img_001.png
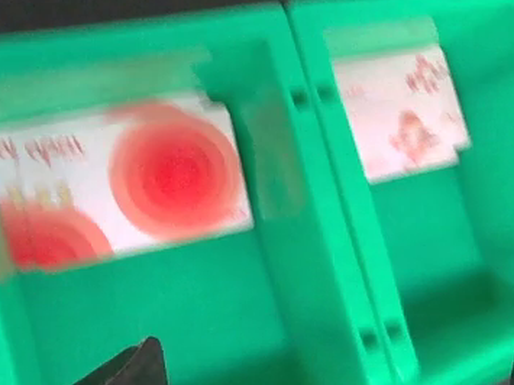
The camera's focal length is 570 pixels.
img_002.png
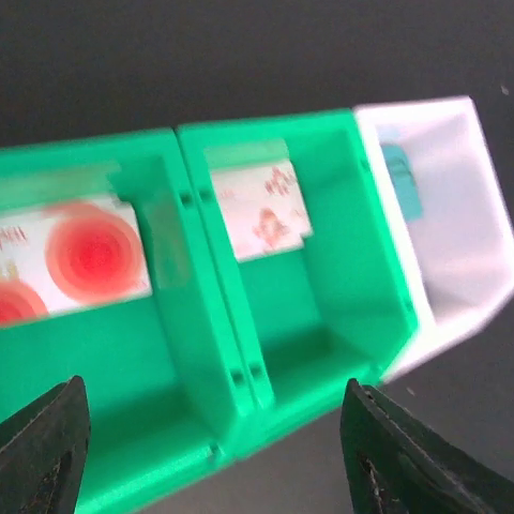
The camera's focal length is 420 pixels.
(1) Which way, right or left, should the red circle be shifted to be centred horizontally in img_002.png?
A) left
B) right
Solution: B)
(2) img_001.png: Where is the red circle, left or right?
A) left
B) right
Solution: A)
